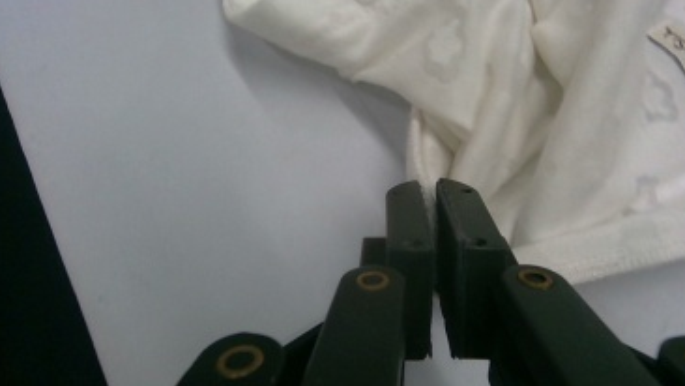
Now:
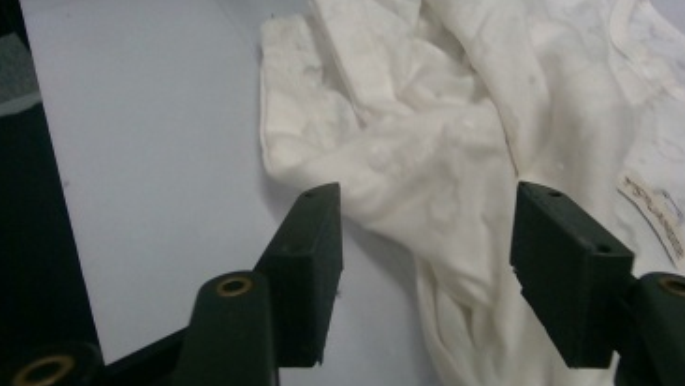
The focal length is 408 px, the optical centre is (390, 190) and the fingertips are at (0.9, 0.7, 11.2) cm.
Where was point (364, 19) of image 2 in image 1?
out of view
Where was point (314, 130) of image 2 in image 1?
out of view
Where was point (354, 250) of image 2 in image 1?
[337, 107]
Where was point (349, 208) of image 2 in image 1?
[331, 55]
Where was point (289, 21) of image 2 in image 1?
out of view
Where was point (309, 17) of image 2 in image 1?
out of view
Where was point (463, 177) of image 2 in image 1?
[470, 10]
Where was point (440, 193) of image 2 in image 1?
[442, 30]
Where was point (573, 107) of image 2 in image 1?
out of view
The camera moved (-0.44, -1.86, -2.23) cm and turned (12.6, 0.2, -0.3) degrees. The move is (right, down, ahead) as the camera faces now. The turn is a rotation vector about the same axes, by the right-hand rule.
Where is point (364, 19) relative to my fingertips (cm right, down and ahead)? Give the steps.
Same point in image 1: out of view, so can't triangulate
Depth ≈ 20.5 cm
Right of the camera = (x − centre x) × depth ÷ focal length = (364 − 390) × 20.5 ÷ 408 = -1.3 cm
Down from the camera = (y − centre y) × depth ÷ focal length = (19 − 190) × 20.5 ÷ 408 = -8.6 cm
From the fingertips = (right, down, depth) − fingertips = (-1.3, -8.6, 20.5) − (0.9, 0.7, 11.2) = (-2.2, -9.3, 9.3) cm
Would closing now pinch that exact spot? no
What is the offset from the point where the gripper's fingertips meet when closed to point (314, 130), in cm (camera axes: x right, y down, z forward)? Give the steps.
Same point in image 1: out of view, so can't triangulate
Depth ≈ 19.9 cm
Right of the camera = (x − centre x) × depth ÷ focal length = (314 − 390) × 19.9 ÷ 408 = -3.7 cm
Down from the camera = (y − centre y) × depth ÷ focal length = (130 − 190) × 19.9 ÷ 408 = -2.9 cm
From the fingertips = (right, down, depth) − fingertips = (-3.7, -2.9, 19.9) − (0.9, 0.7, 11.2) = (-4.6, -3.6, 8.7) cm
Would closing now pinch that exact spot? no
